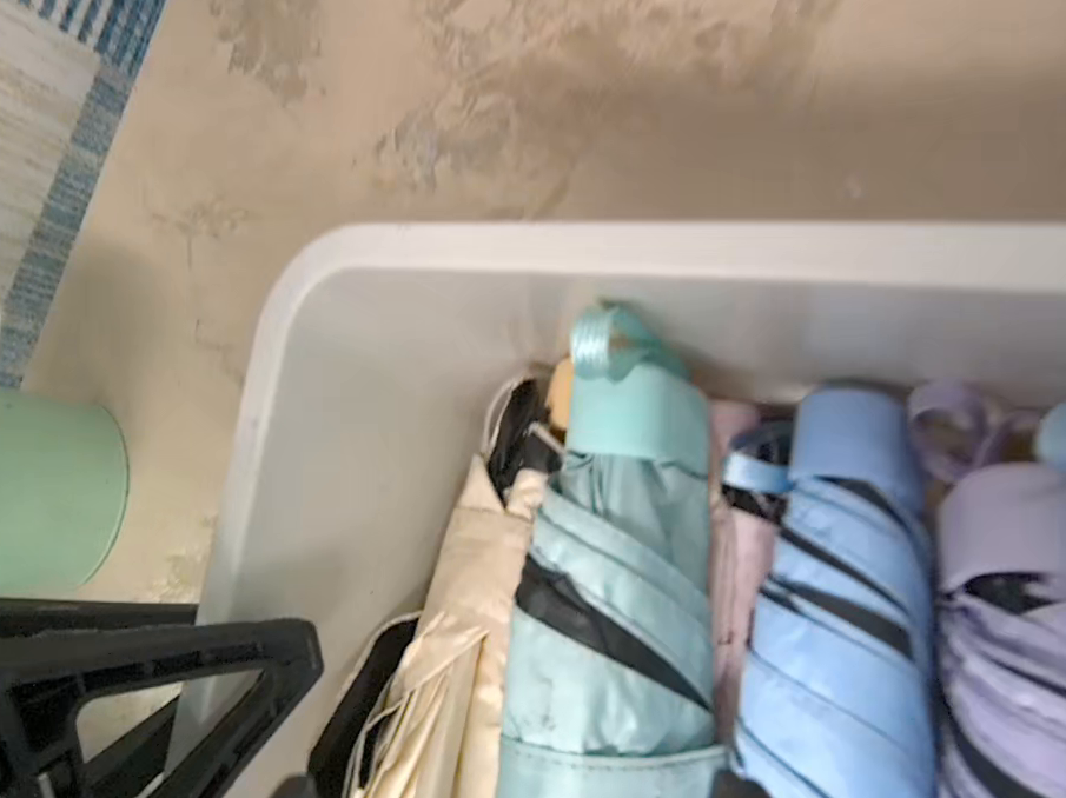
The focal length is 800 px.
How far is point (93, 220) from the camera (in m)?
0.522
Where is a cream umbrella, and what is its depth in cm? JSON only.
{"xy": [441, 660], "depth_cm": 23.2}
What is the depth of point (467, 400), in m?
0.284
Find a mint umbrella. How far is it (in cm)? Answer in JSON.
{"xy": [611, 660], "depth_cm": 18.9}
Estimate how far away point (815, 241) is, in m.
0.164
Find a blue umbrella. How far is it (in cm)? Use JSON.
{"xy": [843, 636], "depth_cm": 18.7}
